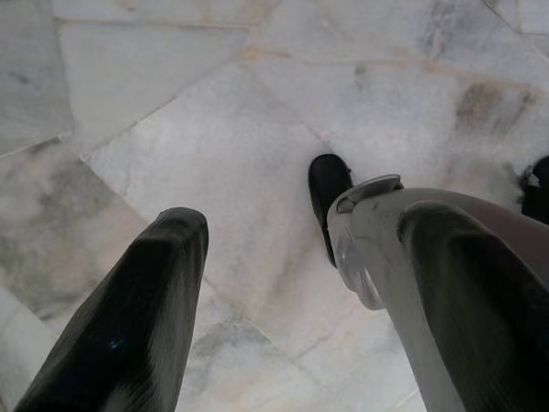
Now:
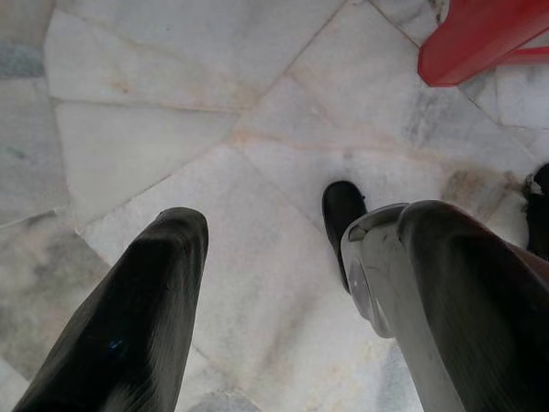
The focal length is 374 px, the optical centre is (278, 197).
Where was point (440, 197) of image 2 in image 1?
[456, 113]
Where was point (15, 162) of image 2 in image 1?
[18, 88]
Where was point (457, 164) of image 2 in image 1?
[474, 78]
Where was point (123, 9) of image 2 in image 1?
out of view
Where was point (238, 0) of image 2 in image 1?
out of view
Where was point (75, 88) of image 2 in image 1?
[79, 7]
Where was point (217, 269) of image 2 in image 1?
[224, 193]
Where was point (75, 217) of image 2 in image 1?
[80, 143]
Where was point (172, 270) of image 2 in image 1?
on the gripper
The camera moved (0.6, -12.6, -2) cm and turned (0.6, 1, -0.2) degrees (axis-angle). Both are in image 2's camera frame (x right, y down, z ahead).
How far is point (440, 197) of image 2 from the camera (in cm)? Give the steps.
Same point in image 1: (456, 113)
Lens distortion: small
Corrected for the turn = (456, 113) rotated by (-0.6, -1, 0.2) degrees = (448, 118)
Parallax in y = 118 - 197 = -79 px
Pixels from centre = 118 - 197 = -79 px
Depth = (focal length · move down - pixels from centre · move ahead) / parallax = (374 · (-12.6) - (-79) · (-2)) / (-79) = (-4712.4 - 158) / (-79) = -4870.4 / (-79) = 61.7 cm
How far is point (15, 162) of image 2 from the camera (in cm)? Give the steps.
Same point in image 1: (18, 88)
Lens distortion: small
Corrected for the turn = (18, 88) rotated by (-0.6, -1, 0.2) degrees = (9, 90)
Parallax in y = 90 - 162 = -72 px
Pixels from centre = 90 - 197 = -107 px
Depth = (focal length · move down - pixels from centre · move ahead) / parallax = (374 · (-12.6) - (-107) · (-2)) / (-72) = (-4712.4 - 214) / (-72) = -4926.4 / (-72) = 68.4 cm
